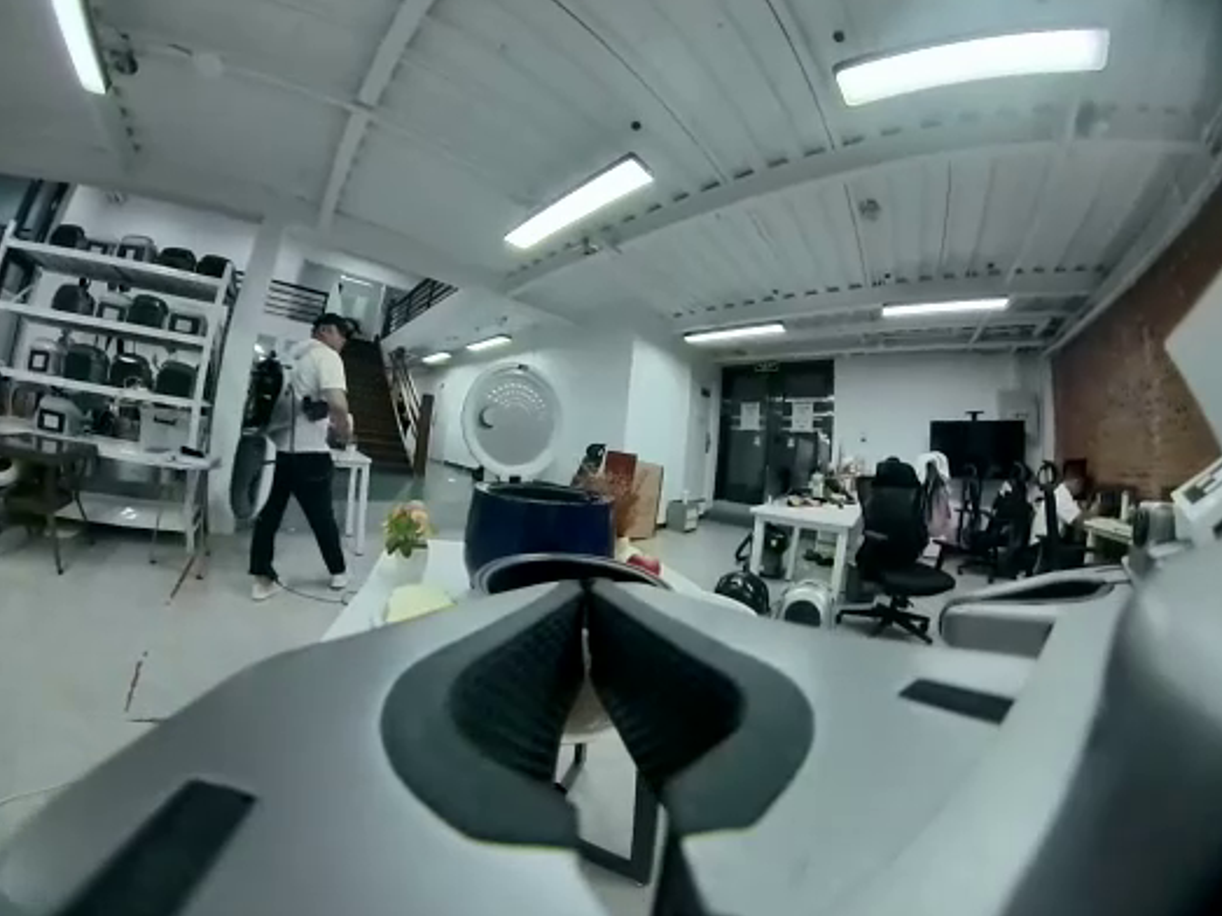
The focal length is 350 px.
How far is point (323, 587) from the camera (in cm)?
178.8
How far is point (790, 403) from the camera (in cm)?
471.4
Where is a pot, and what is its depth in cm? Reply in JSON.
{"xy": [515, 517], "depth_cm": 55.1}
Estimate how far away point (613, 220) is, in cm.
264.3
